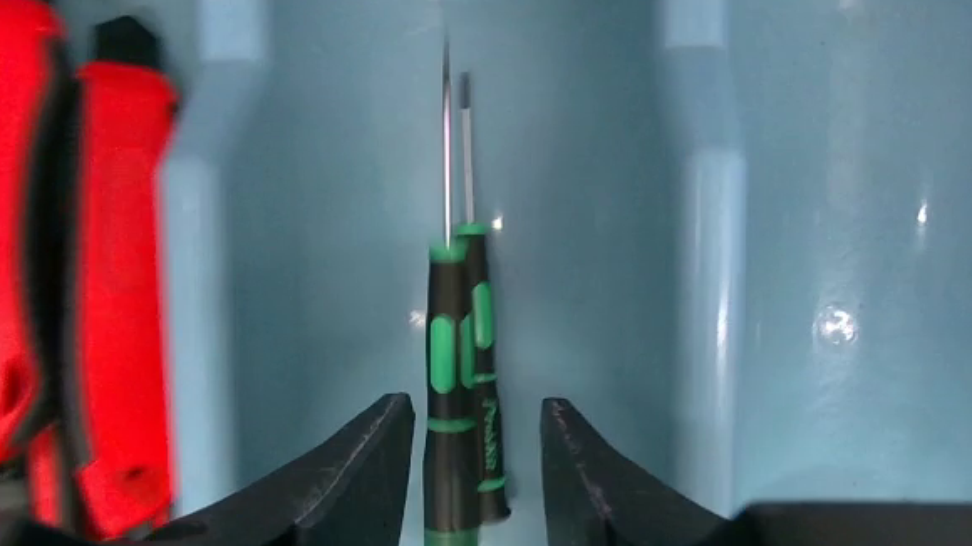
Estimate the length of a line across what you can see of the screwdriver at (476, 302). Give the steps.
True size ≈ 13.4 cm
Edge pixels: (460, 96), (495, 522)
Size in pixels = √((495 − 460)² + (522 − 96)²) = 427 px
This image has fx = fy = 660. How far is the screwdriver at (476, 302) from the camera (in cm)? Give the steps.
Distance from the camera = focal length × true size ÷ size in pixels = 660 × 13.4 ÷ 427 = 20.7 cm
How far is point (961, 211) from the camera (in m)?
0.197
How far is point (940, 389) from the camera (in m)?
0.204
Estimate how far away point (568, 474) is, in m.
0.110
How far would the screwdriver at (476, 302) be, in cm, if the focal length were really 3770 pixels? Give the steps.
Distance from the camera = focal length × true size ÷ size in pixels = 3770 × 13.4 ÷ 427 = 118.3 cm
